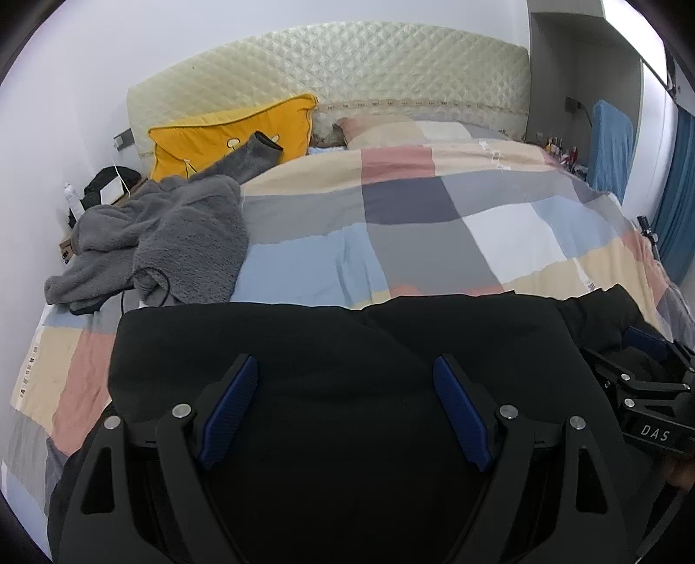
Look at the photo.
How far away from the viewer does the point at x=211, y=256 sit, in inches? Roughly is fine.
15 in

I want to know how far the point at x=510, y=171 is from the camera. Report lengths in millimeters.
550 mm

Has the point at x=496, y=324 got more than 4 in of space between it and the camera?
yes

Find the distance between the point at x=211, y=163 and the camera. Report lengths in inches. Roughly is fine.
29 in

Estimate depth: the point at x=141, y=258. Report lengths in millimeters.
320 mm

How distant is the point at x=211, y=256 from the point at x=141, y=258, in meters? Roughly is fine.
0.12 m

